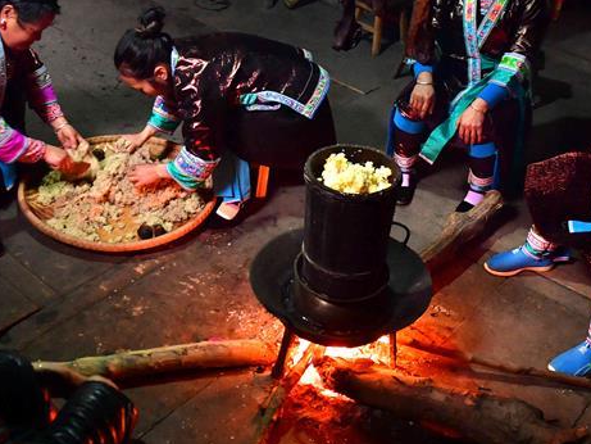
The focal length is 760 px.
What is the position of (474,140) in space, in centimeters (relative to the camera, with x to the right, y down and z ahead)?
(109, -50, 469)

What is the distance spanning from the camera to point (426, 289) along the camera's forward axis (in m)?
3.43

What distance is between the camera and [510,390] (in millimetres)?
3870

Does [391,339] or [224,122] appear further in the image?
[224,122]

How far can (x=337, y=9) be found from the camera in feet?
26.8

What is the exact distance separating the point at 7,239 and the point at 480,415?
9.86 feet

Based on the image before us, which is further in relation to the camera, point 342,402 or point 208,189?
point 208,189

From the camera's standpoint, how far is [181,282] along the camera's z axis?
4.39 metres

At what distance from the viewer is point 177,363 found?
12.0 ft

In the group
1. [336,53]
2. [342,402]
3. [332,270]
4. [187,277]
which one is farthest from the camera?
[336,53]

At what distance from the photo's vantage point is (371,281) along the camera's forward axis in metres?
3.14

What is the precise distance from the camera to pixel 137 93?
21.0 ft

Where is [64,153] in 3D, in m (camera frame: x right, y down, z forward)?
(-1.40, -0.42, 4.56)

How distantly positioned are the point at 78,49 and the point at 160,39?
10.5 ft

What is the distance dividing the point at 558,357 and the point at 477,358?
0.42 metres

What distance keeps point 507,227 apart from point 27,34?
3215 mm

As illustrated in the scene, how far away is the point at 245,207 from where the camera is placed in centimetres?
506

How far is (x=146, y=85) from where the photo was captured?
4272mm

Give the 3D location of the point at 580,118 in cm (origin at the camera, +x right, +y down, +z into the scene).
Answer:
(231, -84, 631)

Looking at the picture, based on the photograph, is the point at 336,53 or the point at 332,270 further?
the point at 336,53

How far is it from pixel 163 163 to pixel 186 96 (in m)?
0.63

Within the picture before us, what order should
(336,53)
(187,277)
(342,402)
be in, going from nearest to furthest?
(342,402) → (187,277) → (336,53)

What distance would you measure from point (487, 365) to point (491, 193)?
132 centimetres
